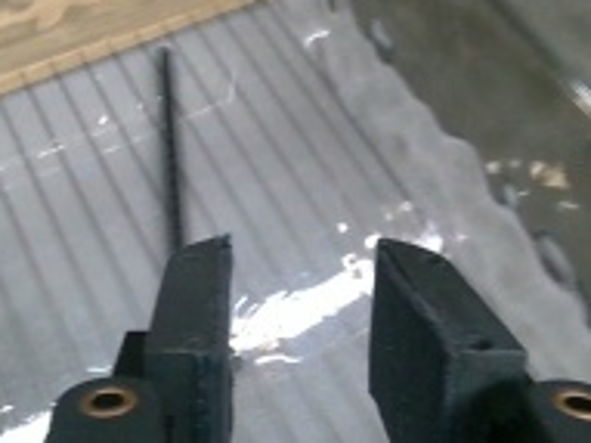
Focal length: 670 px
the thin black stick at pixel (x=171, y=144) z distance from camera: 8.3 in
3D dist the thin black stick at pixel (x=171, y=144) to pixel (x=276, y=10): 2.6 in
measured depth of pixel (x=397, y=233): 8.0 in
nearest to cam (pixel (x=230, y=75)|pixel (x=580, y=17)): pixel (x=580, y=17)
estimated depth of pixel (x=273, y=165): 8.3 in
